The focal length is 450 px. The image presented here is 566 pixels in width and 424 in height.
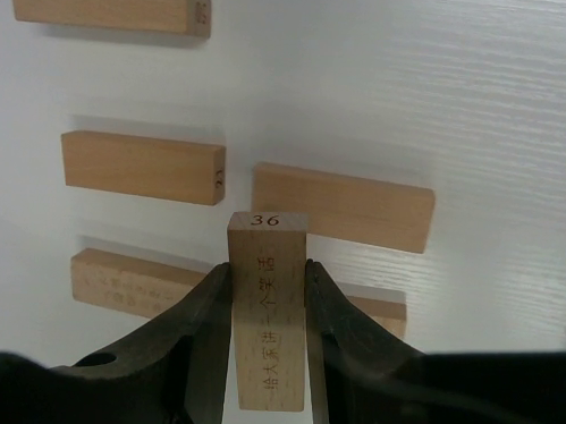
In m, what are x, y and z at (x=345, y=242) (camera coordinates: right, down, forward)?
(0.028, 0.014, 0.204)

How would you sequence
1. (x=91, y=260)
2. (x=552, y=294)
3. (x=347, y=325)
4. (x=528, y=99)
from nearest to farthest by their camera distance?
(x=347, y=325) → (x=528, y=99) → (x=552, y=294) → (x=91, y=260)

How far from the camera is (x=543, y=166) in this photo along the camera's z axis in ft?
0.574

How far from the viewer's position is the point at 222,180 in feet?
0.669

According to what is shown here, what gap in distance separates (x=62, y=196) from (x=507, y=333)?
22.6 centimetres

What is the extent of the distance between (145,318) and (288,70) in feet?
0.494

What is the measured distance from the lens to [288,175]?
0.186 meters

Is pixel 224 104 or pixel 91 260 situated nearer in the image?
pixel 224 104

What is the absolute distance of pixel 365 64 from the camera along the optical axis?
0.584ft

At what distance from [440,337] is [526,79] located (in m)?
0.117

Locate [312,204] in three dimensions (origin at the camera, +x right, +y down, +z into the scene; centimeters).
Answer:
(1.2, -0.3, 18.7)

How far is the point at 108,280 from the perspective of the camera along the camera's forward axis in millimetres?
224

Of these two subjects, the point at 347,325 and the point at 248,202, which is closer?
the point at 347,325

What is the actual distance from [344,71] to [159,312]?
144 mm

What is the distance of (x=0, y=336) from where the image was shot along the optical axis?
273 mm

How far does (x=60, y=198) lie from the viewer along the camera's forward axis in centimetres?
23.1

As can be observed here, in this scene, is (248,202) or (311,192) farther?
(248,202)

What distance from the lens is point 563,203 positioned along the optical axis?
0.583 feet

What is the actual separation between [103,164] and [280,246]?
0.107m

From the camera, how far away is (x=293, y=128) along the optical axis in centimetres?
19.3

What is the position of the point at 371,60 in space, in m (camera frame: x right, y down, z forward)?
(0.035, -0.060, 0.177)

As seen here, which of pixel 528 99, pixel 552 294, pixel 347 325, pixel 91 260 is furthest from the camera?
pixel 91 260

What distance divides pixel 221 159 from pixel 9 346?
19.2cm
